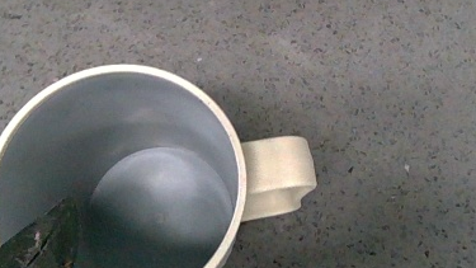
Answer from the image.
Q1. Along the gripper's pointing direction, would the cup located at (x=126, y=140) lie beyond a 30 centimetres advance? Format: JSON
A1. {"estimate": false}

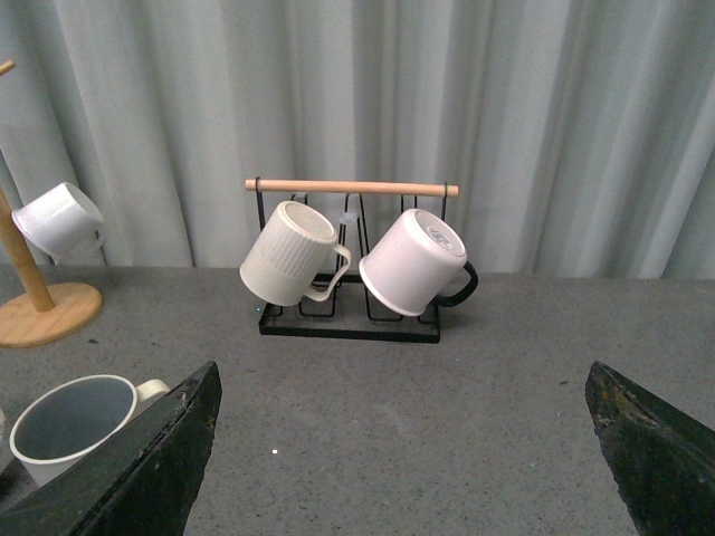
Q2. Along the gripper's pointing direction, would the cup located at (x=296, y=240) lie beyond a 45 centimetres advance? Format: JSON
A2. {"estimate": false}

